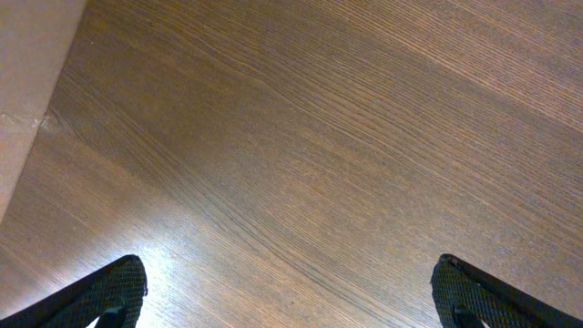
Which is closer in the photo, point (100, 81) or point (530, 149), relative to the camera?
point (530, 149)

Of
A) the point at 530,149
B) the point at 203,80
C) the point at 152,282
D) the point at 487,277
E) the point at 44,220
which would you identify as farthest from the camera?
the point at 44,220

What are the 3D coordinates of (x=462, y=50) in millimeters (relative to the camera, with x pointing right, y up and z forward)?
(172, 116, 297)

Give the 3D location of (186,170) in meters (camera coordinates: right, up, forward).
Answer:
(-0.131, -0.007, 0.365)

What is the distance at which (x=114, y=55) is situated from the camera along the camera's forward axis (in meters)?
0.379

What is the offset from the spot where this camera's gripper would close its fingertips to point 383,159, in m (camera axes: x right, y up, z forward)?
(0.099, 0.039, 0.222)

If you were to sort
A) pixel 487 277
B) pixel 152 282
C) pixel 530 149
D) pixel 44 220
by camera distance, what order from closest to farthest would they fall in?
pixel 487 277 < pixel 530 149 < pixel 152 282 < pixel 44 220

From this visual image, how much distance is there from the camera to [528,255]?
0.960 ft

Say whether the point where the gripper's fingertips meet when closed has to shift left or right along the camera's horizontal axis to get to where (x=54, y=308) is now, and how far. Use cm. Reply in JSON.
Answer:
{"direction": "left", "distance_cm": 4.9}

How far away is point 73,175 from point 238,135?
24.6 centimetres

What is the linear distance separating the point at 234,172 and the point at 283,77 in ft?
0.406

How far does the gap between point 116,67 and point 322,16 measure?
270 mm

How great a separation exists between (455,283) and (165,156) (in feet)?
1.167

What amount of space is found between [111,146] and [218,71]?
0.577 ft

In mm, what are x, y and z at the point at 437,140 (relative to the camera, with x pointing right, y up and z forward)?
(150, 25, 305)

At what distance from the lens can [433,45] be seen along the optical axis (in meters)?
0.302

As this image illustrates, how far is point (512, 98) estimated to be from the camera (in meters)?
0.289

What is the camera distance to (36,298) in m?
0.423

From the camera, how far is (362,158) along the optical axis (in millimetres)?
322

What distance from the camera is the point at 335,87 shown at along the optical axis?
0.324 m

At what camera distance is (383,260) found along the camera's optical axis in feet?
1.055

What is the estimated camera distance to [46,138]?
1.335 ft

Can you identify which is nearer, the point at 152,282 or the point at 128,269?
the point at 128,269

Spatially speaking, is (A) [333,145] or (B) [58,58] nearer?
(A) [333,145]

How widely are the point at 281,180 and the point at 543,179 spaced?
0.264 metres

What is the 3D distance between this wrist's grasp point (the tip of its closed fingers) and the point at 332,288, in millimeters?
266

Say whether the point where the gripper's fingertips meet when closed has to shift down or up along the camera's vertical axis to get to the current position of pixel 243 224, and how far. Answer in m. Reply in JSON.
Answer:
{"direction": "down", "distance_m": 0.037}
